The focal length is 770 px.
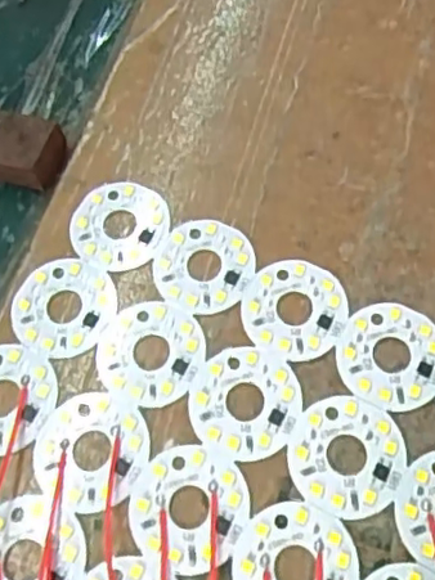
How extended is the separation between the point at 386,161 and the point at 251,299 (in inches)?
2.57

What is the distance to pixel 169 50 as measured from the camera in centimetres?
27.1

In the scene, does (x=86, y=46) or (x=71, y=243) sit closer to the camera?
(x=71, y=243)

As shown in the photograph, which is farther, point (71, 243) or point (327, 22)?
point (327, 22)

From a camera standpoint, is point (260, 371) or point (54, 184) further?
point (54, 184)

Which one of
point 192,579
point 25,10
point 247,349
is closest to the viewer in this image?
point 192,579

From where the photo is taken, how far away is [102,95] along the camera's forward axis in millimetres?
266

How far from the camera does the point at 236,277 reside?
23.3cm

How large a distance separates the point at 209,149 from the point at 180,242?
36 millimetres

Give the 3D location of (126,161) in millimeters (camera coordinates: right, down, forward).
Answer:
(-30, -43, 254)

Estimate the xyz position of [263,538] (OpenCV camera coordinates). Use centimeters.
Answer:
(1.2, 6.2, 20.5)

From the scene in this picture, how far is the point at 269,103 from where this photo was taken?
258 millimetres

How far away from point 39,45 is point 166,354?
134 millimetres

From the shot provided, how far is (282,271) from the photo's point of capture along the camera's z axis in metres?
0.232

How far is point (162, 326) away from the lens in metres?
0.230

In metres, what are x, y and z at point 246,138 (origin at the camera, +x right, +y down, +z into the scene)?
(0.010, -0.051, 0.254)

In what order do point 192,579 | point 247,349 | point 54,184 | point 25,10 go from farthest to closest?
point 25,10 > point 54,184 > point 247,349 > point 192,579

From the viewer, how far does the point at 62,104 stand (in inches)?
10.64

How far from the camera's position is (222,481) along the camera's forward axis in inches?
8.32

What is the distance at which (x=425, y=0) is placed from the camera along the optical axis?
0.272 metres

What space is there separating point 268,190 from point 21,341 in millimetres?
88

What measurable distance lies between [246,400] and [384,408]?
0.124 ft

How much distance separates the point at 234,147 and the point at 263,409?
8.8 cm
